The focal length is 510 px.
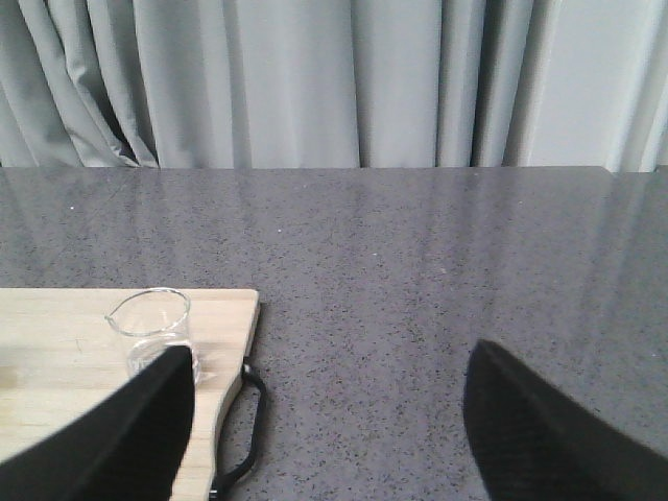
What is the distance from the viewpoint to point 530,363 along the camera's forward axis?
0.391 metres

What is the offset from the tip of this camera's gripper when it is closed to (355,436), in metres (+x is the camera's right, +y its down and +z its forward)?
(0.011, 0.096, 0.215)

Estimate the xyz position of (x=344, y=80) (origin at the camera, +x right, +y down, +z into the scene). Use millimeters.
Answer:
(9, -212, 685)

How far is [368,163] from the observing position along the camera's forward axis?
757mm

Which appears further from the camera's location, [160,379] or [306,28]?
[306,28]

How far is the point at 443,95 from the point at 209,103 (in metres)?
0.327

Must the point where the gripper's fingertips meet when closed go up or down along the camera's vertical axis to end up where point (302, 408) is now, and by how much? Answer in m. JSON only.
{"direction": "down", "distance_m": 0.085}

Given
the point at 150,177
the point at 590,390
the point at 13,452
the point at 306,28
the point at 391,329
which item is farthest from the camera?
the point at 150,177

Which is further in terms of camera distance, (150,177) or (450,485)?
(150,177)

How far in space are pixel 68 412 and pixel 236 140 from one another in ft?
1.619

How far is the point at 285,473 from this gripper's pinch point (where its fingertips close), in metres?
0.224

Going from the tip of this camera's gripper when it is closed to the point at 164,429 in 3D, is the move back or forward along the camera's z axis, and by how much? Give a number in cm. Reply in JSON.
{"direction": "back", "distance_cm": 2.7}

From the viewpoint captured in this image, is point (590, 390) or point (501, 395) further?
point (590, 390)

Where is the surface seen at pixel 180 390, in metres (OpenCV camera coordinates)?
(-0.030, 0.029, 0.097)

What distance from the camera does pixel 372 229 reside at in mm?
582

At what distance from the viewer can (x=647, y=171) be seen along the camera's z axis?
72.5 cm

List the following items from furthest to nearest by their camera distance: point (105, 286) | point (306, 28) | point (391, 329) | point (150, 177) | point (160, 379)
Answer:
point (150, 177)
point (306, 28)
point (105, 286)
point (391, 329)
point (160, 379)

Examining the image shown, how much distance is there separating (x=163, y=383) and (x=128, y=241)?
0.510 m

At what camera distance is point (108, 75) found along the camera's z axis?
0.671m

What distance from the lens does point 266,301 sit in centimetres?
46.3

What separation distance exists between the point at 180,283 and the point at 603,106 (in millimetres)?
599

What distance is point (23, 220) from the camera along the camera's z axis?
0.604 metres

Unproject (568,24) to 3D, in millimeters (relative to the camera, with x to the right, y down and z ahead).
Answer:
(290, -271, 650)

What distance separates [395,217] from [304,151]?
19.8 centimetres

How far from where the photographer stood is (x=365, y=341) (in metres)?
0.414

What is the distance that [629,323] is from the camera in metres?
0.433

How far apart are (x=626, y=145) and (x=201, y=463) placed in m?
0.689
